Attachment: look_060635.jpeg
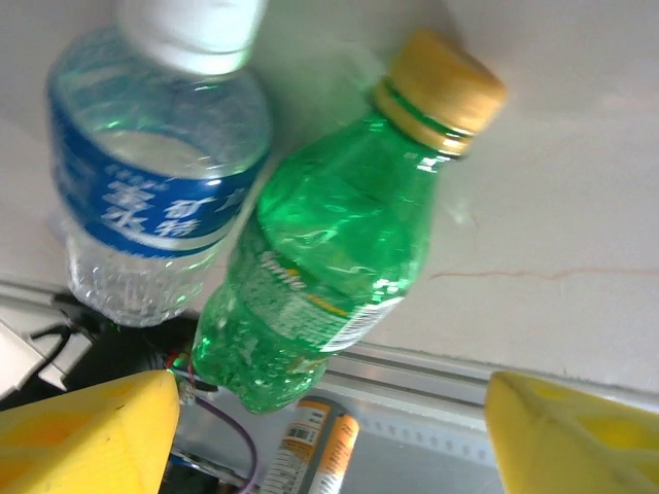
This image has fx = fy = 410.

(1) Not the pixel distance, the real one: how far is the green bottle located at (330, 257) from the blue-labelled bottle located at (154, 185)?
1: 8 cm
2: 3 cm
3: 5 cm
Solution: 3
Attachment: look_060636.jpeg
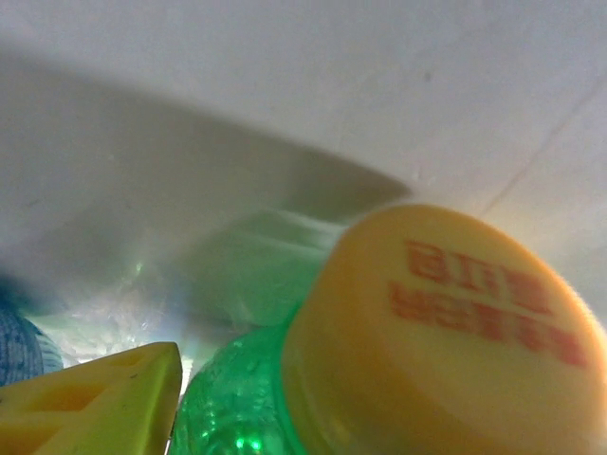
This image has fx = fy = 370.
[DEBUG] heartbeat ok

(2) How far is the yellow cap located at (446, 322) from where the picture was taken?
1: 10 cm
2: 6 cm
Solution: 2
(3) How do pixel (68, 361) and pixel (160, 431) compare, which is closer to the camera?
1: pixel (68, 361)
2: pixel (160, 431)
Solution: 2
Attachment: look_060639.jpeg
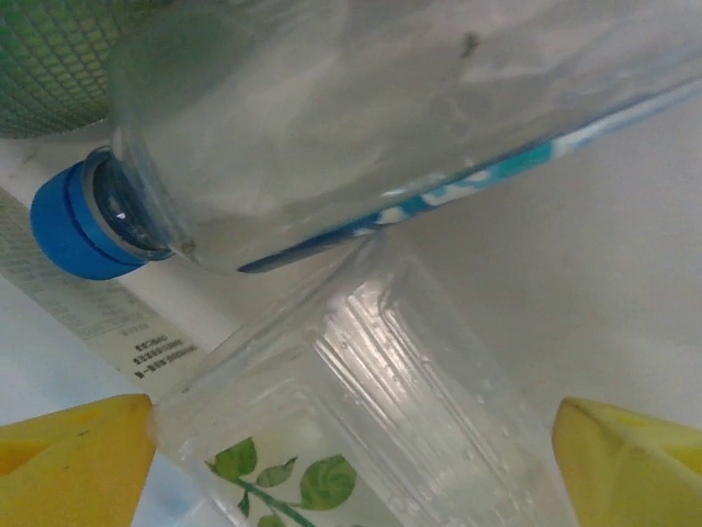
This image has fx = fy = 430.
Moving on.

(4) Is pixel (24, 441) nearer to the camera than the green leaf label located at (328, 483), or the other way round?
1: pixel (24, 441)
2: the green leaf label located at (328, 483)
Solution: 1
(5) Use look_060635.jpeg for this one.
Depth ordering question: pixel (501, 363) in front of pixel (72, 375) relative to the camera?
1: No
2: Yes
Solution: 2
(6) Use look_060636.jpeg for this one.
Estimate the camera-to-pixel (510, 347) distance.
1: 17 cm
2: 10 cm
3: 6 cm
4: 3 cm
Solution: 3
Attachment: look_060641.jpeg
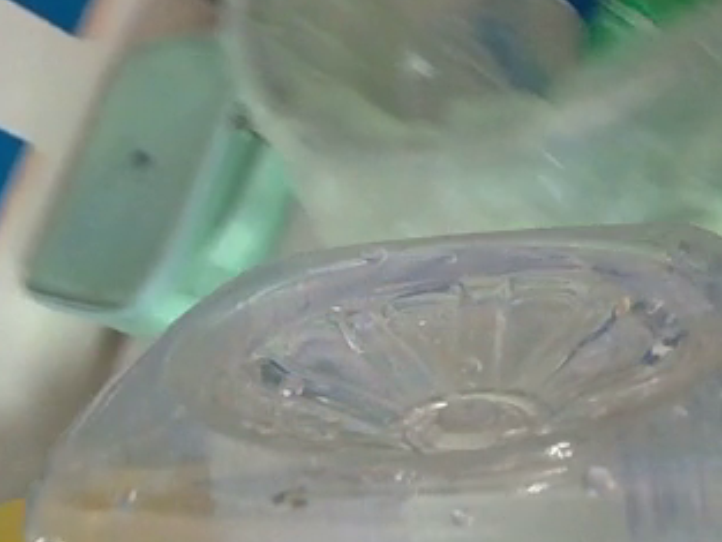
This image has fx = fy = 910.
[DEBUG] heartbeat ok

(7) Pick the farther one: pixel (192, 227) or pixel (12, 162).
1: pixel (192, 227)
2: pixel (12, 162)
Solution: 2
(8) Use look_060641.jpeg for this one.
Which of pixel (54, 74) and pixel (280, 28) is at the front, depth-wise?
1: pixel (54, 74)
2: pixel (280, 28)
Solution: 2
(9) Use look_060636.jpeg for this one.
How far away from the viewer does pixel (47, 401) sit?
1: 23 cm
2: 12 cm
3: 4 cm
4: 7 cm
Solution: 4
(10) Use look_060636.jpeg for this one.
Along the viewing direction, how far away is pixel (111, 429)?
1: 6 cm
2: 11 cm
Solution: 1
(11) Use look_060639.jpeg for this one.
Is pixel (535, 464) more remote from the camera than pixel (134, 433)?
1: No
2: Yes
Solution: 2
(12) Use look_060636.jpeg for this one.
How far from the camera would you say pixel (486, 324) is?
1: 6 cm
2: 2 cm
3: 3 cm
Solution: 1
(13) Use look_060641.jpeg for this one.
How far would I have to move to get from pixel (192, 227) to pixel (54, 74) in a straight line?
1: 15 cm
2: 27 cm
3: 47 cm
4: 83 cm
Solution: 2
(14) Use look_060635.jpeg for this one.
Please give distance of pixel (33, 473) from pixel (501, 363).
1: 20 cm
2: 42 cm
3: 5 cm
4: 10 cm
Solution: 1
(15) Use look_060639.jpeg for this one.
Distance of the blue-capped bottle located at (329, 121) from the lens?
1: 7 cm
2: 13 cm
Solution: 1
